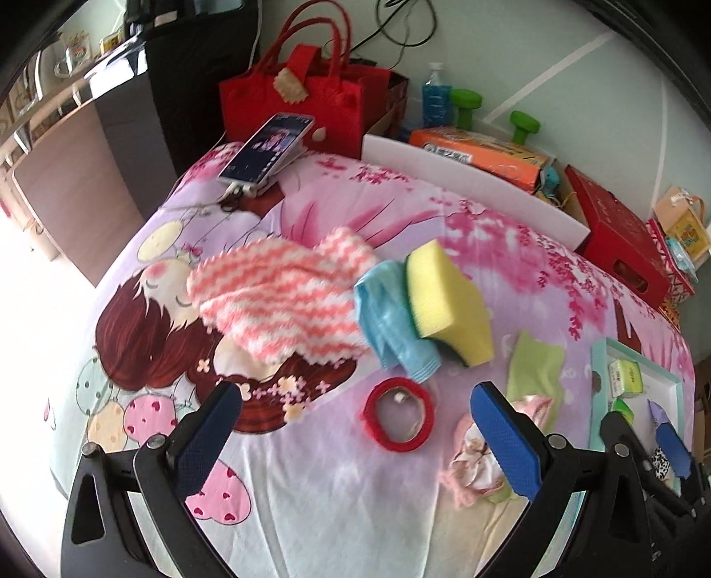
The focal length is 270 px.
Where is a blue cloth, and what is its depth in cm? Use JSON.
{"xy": [393, 327], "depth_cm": 18.9}
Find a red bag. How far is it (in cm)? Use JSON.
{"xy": [307, 98], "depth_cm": 35.8}
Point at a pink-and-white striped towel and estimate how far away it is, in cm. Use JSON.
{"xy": [280, 296], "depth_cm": 24.0}
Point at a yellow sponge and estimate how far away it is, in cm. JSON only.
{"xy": [447, 305], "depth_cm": 16.6}
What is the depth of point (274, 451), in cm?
18.1
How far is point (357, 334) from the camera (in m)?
0.216
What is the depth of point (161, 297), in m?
0.224
